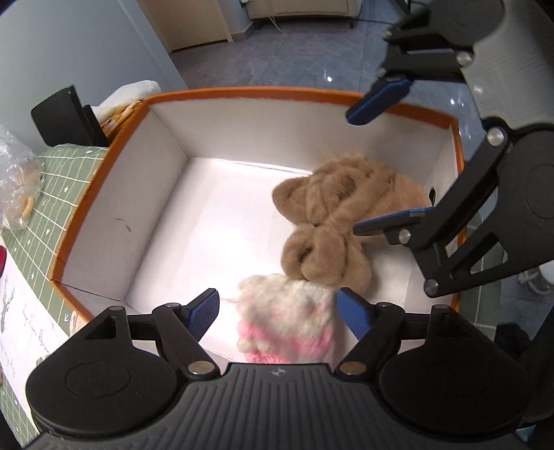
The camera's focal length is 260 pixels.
What's the depth to the orange-rimmed box at (242, 93) in centimeters? A rough figure will do.
=> around 19 cm
Which is nearer to the camera, would you say: the spot at pixel (206, 220) or the spot at pixel (456, 53)?
=> the spot at pixel (456, 53)
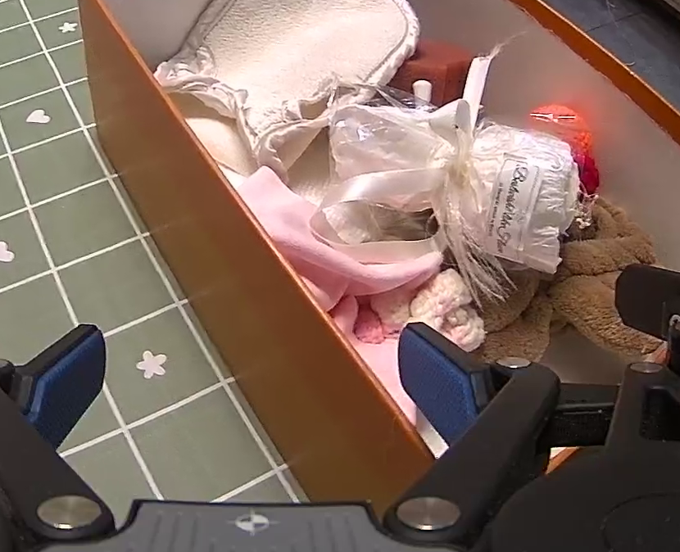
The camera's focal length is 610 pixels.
What's the depth to the brown plush towel at (591, 273) in centimeters? A rough figure will do.
=> around 26 cm
Which is nearer to the camera, would you say: the spot at pixel (584, 244) or the orange box at (248, 264)?
=> the orange box at (248, 264)
